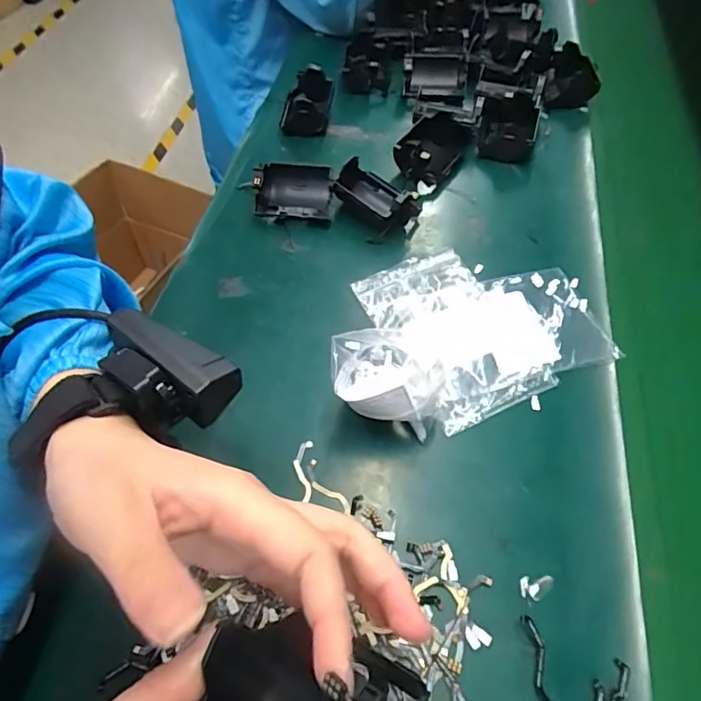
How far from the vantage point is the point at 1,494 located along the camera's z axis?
0.225 meters

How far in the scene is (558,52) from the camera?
0.592 meters

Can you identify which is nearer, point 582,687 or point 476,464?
point 582,687

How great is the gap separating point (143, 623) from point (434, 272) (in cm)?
34.7

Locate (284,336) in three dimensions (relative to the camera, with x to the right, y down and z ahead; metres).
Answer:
(-0.052, -0.011, 0.402)

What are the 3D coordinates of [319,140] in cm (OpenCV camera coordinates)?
(-3.3, -22.4, 55.1)

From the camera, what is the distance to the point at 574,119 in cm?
57.9

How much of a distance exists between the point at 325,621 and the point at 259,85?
33.29 inches

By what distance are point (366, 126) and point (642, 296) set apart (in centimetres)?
33.7

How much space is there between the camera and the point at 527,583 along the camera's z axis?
0.302 meters

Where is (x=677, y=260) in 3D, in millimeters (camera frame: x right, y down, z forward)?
(321, -88, 506)

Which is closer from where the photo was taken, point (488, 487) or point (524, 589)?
point (524, 589)

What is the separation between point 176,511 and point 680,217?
560 millimetres

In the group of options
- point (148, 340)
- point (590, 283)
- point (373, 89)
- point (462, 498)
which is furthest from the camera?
point (373, 89)

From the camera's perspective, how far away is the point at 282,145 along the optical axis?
0.553m

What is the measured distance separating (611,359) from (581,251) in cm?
11.0

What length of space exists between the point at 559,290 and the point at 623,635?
0.823 feet

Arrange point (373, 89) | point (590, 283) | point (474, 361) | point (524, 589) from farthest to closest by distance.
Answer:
1. point (373, 89)
2. point (590, 283)
3. point (474, 361)
4. point (524, 589)

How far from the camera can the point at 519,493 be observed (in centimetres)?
33.4

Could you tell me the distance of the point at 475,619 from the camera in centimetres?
28.9

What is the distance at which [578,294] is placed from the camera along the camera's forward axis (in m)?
0.428

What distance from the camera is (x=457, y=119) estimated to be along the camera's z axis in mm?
537

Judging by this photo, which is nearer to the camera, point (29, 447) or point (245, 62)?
point (29, 447)
